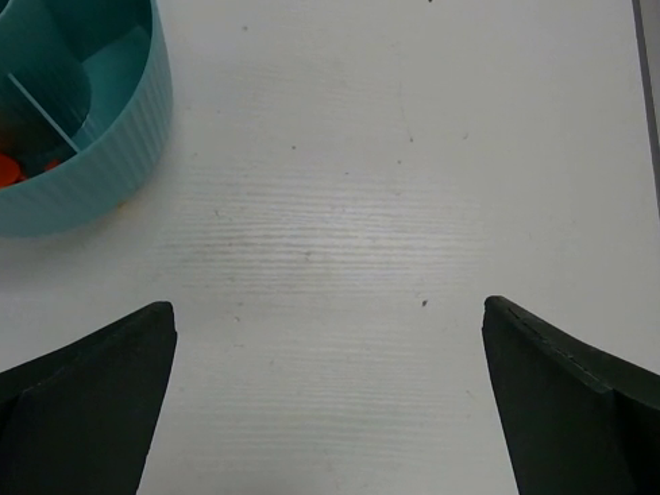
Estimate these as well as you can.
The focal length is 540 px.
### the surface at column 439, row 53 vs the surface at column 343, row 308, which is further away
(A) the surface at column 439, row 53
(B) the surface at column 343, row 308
A

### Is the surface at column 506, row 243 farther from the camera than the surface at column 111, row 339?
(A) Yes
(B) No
A

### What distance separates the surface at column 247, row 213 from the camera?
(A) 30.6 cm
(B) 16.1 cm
A

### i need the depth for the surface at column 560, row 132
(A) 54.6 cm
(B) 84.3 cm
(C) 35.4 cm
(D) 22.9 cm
C

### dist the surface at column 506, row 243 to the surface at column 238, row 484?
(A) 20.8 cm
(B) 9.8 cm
A

